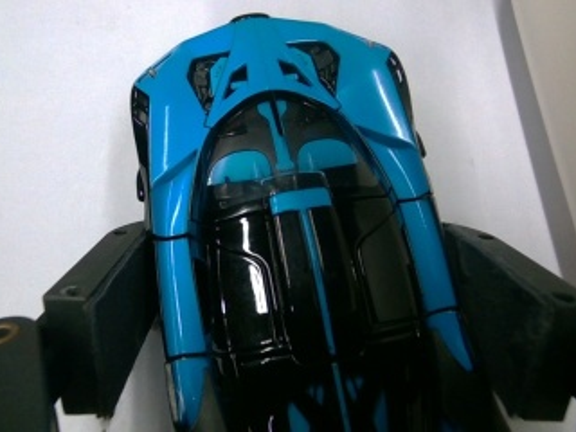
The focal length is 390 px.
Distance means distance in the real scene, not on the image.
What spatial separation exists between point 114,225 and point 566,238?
0.412ft

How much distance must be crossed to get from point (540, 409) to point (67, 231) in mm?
112

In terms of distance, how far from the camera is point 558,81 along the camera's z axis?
0.425ft

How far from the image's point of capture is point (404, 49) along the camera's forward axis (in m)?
0.129

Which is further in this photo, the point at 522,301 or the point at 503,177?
the point at 503,177

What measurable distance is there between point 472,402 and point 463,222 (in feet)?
0.192

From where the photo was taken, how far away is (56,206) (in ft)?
0.345

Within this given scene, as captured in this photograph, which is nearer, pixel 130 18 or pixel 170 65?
pixel 170 65

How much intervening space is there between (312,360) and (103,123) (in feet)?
0.306

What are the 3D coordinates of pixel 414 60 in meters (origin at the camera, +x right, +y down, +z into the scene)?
(0.040, -0.050, 0.128)

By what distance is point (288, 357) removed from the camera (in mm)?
62

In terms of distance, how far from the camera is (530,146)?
0.122m

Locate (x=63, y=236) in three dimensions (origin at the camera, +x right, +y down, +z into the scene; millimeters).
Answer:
(-62, 6, 103)

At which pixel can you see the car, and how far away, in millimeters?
(290,207), 67 millimeters

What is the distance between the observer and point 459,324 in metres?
0.072

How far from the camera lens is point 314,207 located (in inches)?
2.66

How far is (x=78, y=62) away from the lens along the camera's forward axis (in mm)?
118
